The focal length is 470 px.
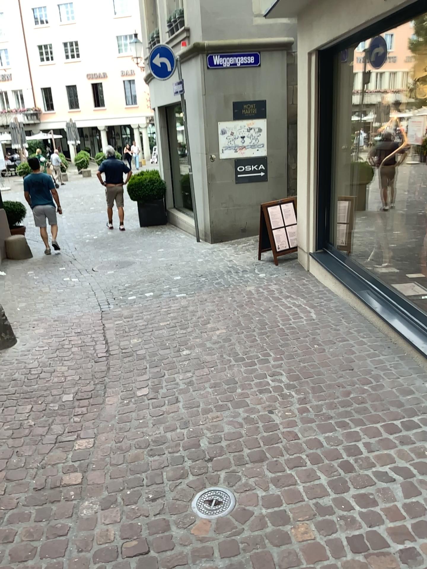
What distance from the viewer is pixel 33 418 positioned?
303 centimetres

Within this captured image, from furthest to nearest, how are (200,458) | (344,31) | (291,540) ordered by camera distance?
(344,31) > (200,458) > (291,540)

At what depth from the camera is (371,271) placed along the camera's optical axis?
472cm

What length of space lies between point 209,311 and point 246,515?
9.12 ft

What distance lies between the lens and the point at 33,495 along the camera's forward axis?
2.33 metres

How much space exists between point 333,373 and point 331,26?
3374 mm

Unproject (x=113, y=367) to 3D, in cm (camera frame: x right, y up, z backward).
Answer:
(-78, -70, -372)

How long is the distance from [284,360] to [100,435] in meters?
1.46

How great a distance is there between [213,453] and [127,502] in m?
0.53

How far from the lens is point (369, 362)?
3398mm

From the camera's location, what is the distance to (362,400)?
2.91m

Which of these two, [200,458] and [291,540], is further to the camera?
[200,458]

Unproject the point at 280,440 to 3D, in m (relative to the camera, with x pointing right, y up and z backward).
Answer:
(0.37, -0.89, -2.61)

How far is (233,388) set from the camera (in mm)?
3217

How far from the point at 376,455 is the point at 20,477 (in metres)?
1.83

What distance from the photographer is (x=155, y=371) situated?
11.8 ft

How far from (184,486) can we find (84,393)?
1.27 meters

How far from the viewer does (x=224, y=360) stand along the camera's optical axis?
3668 mm

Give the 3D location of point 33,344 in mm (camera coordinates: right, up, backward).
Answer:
(-1602, -593, -4234)

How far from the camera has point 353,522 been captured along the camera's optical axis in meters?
2.01

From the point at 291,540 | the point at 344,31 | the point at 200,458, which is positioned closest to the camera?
the point at 291,540
